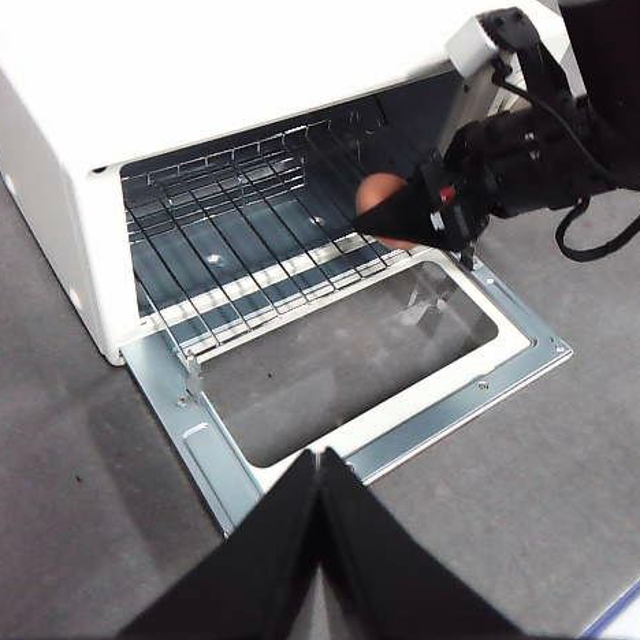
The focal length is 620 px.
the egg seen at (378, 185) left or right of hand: right
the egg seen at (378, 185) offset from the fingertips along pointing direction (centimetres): 35.7
